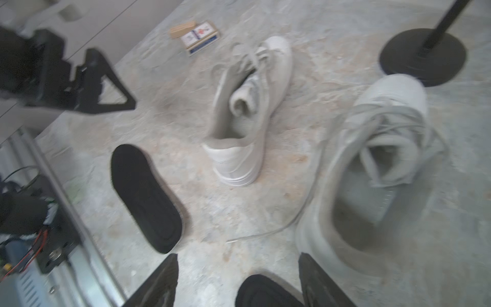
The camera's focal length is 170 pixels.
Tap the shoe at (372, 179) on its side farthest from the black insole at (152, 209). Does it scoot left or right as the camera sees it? left
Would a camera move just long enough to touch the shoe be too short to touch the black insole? yes
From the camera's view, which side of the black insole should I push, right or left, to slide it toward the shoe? left
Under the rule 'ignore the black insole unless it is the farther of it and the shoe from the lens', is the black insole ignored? no
